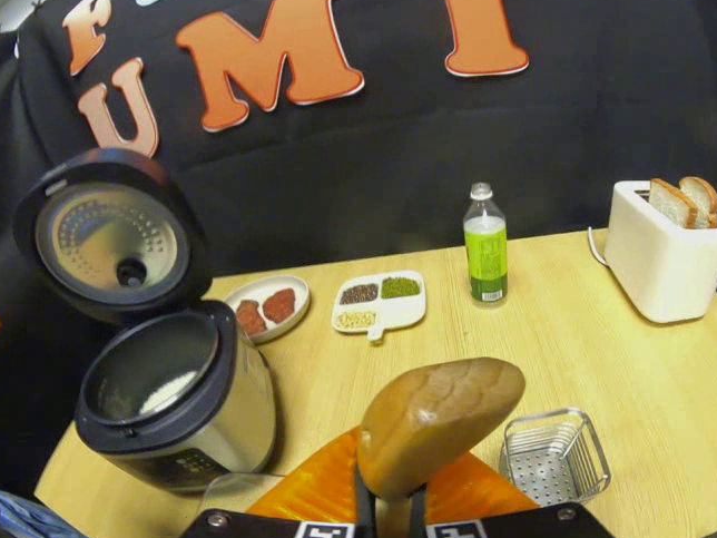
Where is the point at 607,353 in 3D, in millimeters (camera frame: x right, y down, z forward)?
(313, 124, 362)

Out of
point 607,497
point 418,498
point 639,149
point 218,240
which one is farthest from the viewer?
point 218,240

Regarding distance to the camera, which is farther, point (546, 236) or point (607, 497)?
point (546, 236)

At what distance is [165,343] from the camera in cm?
40.8

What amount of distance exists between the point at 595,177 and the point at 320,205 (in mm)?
577

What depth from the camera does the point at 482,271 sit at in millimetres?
484

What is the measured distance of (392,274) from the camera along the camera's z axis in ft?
2.126

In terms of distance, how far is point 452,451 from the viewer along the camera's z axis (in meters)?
0.078

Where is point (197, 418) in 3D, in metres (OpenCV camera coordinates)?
(-0.134, 0.138, 0.249)

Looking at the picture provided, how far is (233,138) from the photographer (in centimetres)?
66.0

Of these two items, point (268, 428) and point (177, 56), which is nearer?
point (268, 428)

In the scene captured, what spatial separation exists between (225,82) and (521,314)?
716 millimetres

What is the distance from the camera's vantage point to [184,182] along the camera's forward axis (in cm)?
73.1

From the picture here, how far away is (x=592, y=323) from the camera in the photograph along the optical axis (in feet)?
1.364

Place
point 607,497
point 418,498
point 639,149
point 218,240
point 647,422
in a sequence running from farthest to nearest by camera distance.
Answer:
point 218,240
point 639,149
point 647,422
point 607,497
point 418,498

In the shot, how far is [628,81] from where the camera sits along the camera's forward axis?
17.52 inches

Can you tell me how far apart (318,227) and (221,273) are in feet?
1.030

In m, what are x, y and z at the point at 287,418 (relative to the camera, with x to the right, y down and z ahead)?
(-0.094, 0.218, 0.420)

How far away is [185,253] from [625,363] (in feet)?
1.786

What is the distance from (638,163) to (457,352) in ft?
1.927

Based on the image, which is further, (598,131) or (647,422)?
(598,131)

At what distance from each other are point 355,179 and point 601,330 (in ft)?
1.746

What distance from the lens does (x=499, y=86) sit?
0.526 m
